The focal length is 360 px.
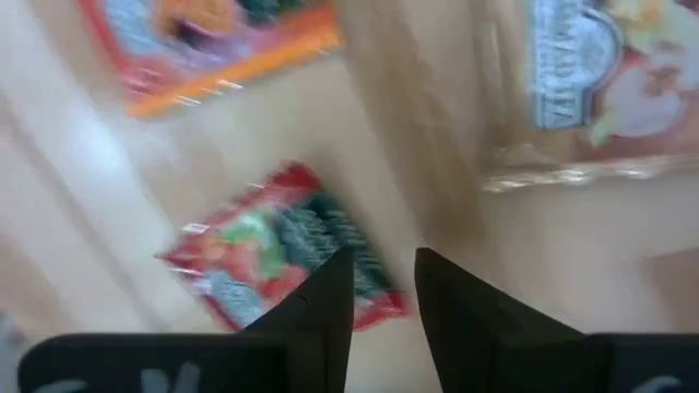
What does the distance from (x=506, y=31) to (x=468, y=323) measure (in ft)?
0.228

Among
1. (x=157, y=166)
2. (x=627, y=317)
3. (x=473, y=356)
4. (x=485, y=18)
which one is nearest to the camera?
(x=473, y=356)

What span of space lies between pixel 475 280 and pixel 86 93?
5.57 inches

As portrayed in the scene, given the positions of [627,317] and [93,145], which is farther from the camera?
[93,145]

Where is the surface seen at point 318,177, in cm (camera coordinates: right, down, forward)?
(-1.0, -0.7, 11.4)

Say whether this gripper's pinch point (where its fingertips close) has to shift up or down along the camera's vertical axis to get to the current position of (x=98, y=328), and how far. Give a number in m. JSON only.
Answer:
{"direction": "down", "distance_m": 0.047}

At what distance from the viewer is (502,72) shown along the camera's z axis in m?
0.090

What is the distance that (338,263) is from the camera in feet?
0.302

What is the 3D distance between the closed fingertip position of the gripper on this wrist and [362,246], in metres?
0.012

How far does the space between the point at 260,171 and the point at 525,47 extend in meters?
0.085

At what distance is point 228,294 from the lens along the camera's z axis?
0.142 meters

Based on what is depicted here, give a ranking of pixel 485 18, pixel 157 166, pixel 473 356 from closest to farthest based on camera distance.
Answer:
pixel 473 356
pixel 485 18
pixel 157 166

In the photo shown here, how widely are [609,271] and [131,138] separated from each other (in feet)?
0.536

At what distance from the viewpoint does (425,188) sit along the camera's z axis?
108mm

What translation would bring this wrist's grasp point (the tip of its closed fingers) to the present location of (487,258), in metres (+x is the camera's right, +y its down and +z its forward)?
(0.033, 0.000, 0.002)

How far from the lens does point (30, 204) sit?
155mm

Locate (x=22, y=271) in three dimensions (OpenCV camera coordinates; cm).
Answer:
(-16.3, 3.6, 17.5)

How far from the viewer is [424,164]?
0.105 meters

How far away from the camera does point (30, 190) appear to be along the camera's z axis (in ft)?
0.497

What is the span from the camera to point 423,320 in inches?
3.81

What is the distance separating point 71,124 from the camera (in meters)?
0.132

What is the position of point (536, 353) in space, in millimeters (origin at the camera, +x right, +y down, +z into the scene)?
(26, 21, 48)

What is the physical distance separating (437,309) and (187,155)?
9.6 centimetres

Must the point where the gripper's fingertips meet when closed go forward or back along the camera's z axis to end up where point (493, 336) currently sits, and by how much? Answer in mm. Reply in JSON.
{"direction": "back", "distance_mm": 50}

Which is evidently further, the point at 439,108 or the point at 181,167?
the point at 181,167

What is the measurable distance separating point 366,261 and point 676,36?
0.098 m

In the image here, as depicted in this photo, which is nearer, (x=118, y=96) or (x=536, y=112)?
(x=536, y=112)
